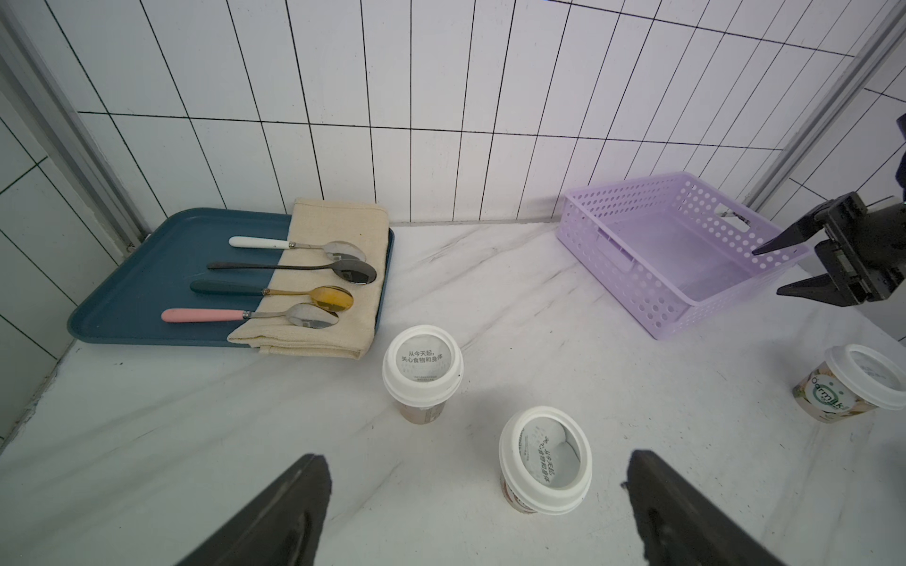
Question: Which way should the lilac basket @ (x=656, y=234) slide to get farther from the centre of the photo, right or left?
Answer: Right.

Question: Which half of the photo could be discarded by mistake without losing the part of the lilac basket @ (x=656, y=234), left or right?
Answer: Left.

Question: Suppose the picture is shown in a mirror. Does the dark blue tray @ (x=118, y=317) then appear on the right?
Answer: Yes.

